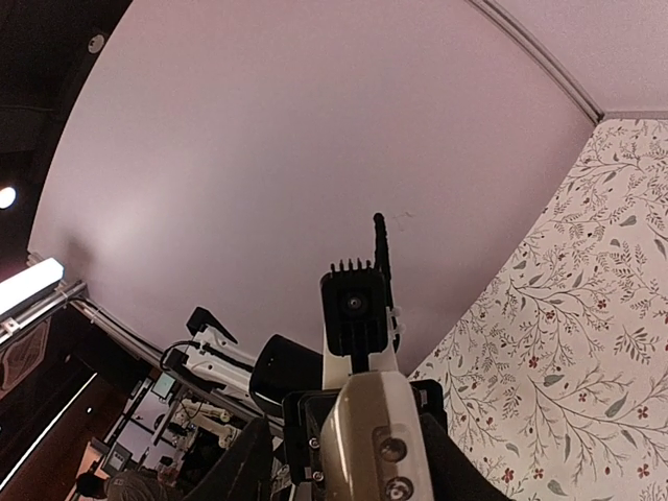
(1) Figure out whether pixel 525,309 or pixel 448,444 is nearer the camera.
Solution: It's pixel 448,444.
(2) Let me know the depth of pixel 355,444. In mm, please.
Solution: Depth: 63 mm.
(3) Who is nearer to the camera, pixel 200,423 or pixel 42,385?
Solution: Looks like pixel 200,423.
(4) Pixel 246,253 is how far from the camera? In mm, please.
Solution: 689 mm from the camera.
(5) Estimate how far from the lens pixel 562,136 is. In mm, please.
Solution: That's 627 mm.
(6) how far is pixel 562,136 from pixel 448,444 in real life
In mm, please.
Solution: Around 772 mm.
(7) Using depth, how far is pixel 200,423 from pixel 246,253? In mm, please.
Solution: About 981 mm apart.
